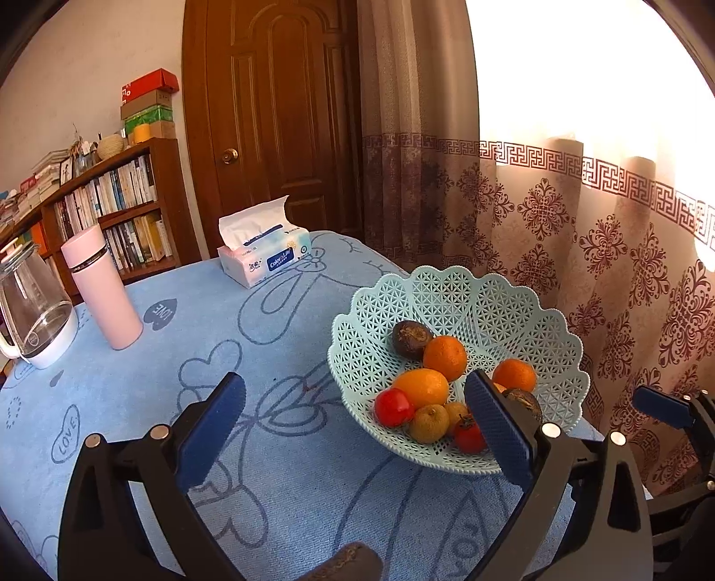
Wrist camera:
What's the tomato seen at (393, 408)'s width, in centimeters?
2.3 cm
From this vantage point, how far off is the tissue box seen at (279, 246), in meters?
0.389 m
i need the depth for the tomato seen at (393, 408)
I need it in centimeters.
16.6 cm
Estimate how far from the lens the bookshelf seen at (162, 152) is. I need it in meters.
0.780 m
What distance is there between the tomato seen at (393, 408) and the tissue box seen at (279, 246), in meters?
0.298 m
